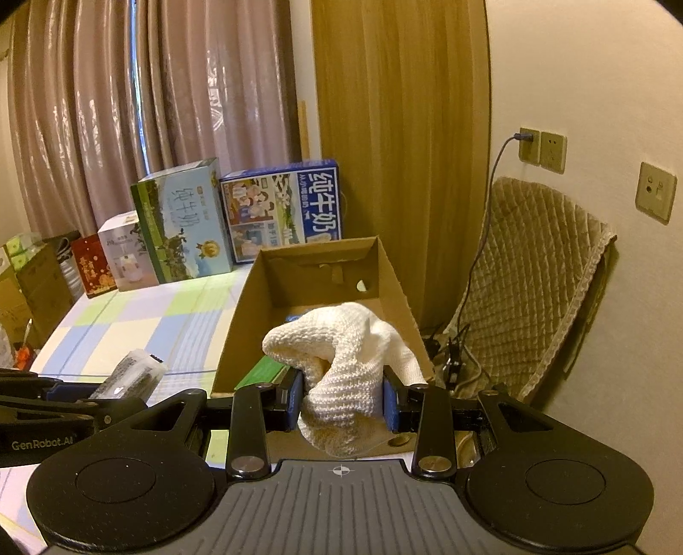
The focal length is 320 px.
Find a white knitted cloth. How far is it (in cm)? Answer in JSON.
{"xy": [342, 347], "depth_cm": 11.9}
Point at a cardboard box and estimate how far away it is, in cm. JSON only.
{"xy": [288, 205], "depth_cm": 72.6}
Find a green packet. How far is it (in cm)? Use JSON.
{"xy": [267, 370], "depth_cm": 31.1}
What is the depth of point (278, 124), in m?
1.392
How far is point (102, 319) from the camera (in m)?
0.624
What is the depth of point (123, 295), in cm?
71.1
